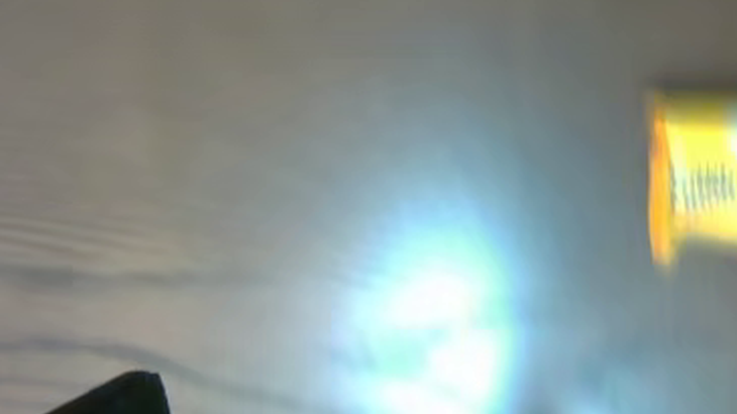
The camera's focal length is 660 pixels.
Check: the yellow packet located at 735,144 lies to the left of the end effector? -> No
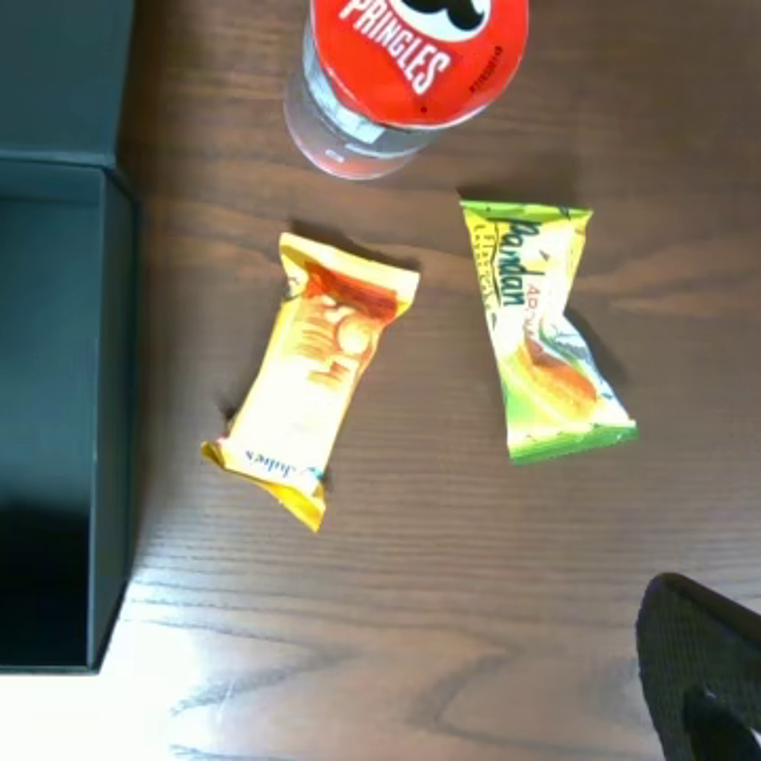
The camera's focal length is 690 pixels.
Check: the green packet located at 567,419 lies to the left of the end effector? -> No
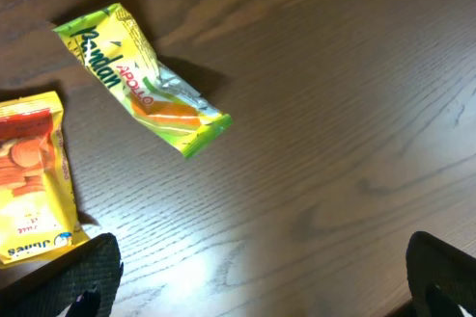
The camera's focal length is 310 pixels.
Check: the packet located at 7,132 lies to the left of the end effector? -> Yes
